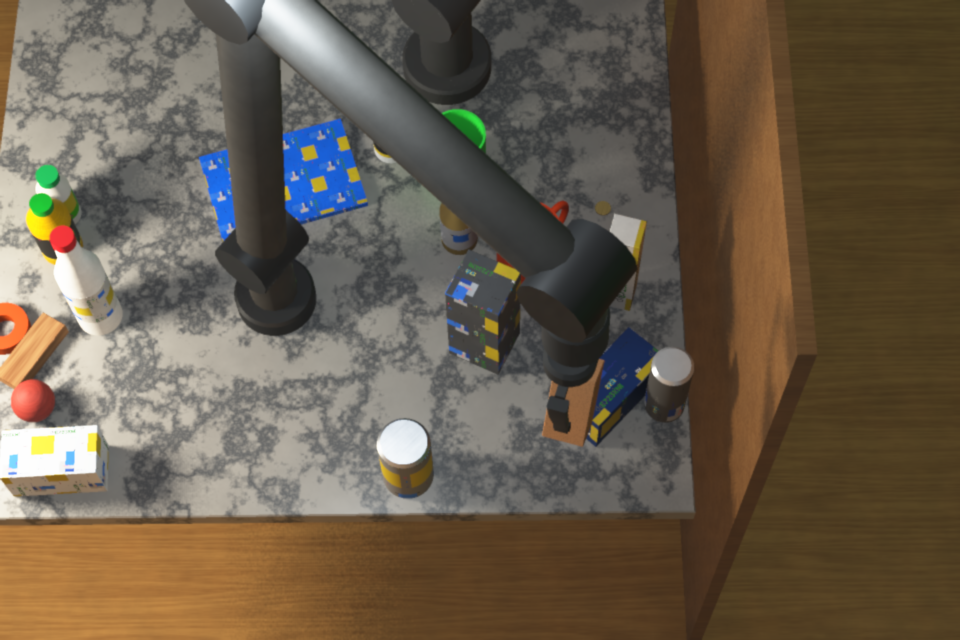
Operator: what is distance of the spot at x=102, y=435 to the camera
No need to be exact.
Robot: 2.3 metres
Operator: Could you estimate how far the bottle seen at x=47, y=219 is from the camera? No need to be exact.
Robot: 2.3 metres
Operator: Give me the range from the camera to the ball seen at x=32, y=401. No need to be exact.
Robot: 2.3 metres
Operator: Out of the spot at x=522, y=526 and the can seen at x=405, y=458, which one is the farther away?
Robot: the spot at x=522, y=526
Operator: What's the straight distance from the ball seen at x=32, y=401 over to the can seen at x=405, y=458? No need to be exact.
Robot: 0.5 metres
Operator: Please estimate how far the spot at x=192, y=339 lies from the spot at x=522, y=526. No need to be exact.
Robot: 0.8 metres
Operator: Estimate depth: the spot at x=192, y=339. No need to be exact.
Robot: 2.4 metres
